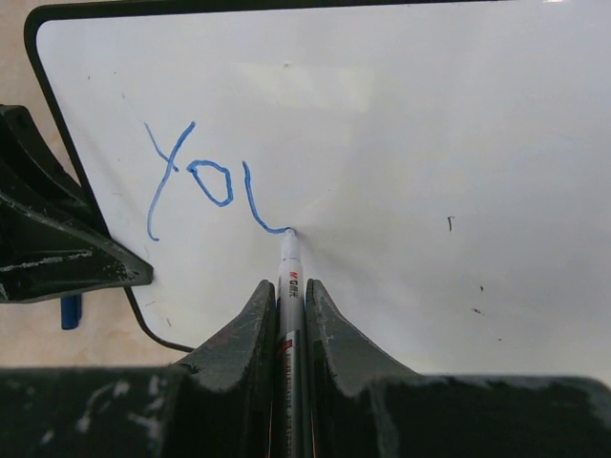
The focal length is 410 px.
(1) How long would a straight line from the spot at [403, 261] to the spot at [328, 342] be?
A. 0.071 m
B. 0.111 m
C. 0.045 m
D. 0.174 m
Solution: B
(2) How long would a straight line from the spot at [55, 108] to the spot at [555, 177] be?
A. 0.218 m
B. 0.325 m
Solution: A
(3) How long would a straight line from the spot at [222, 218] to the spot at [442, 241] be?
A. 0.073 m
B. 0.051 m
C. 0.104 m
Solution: C
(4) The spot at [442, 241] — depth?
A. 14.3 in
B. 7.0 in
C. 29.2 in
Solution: B
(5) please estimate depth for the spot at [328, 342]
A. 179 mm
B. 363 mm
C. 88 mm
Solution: C
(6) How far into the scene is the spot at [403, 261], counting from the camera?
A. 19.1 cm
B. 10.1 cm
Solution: A
